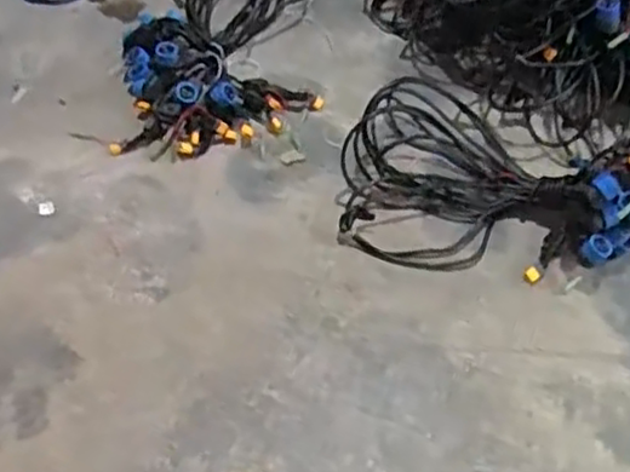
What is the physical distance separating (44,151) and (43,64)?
0.732 feet

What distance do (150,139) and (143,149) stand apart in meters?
0.019

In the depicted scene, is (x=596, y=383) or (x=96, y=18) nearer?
(x=596, y=383)

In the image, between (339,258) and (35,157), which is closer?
(339,258)

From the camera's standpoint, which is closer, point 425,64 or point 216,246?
point 216,246

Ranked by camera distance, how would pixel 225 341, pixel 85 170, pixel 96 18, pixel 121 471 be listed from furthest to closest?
pixel 96 18, pixel 85 170, pixel 225 341, pixel 121 471

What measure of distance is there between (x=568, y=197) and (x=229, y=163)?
0.464m

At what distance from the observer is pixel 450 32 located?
1227 mm

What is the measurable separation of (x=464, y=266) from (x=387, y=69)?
373mm

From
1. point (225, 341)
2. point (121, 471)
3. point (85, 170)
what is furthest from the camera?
point (85, 170)

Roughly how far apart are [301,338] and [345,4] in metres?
0.623

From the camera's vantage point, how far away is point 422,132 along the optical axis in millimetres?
1118

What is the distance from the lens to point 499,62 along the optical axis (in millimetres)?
1166

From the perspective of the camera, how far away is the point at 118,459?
89.1cm

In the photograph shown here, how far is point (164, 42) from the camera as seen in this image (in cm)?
119.9

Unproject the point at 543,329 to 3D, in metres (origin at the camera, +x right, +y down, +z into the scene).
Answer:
(0.278, 0.114, 0.982)

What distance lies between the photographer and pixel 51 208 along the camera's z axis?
111.6 centimetres

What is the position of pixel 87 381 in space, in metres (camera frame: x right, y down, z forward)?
(-0.268, 0.172, 0.950)

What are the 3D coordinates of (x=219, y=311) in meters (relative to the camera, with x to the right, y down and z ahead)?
(-0.119, 0.094, 1.004)

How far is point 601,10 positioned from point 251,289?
0.591 metres

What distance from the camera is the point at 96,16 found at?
1381mm

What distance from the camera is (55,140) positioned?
118.2 cm

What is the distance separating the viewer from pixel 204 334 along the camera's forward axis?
985 mm
